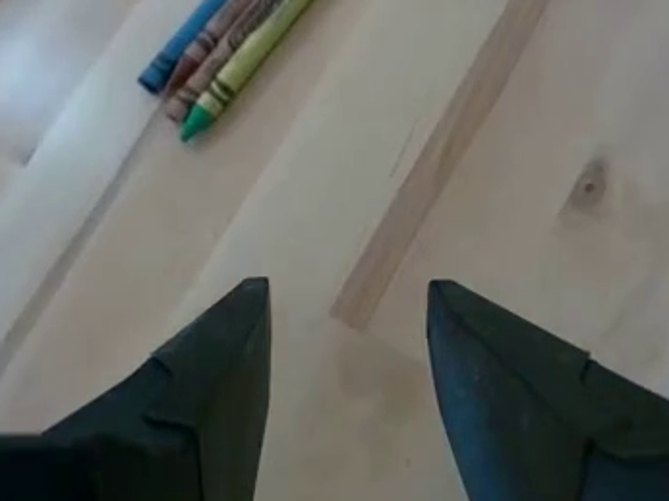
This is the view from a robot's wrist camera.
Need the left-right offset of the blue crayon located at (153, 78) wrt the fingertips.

Left by 61 millimeters.

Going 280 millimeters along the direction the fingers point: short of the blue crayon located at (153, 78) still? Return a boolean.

False

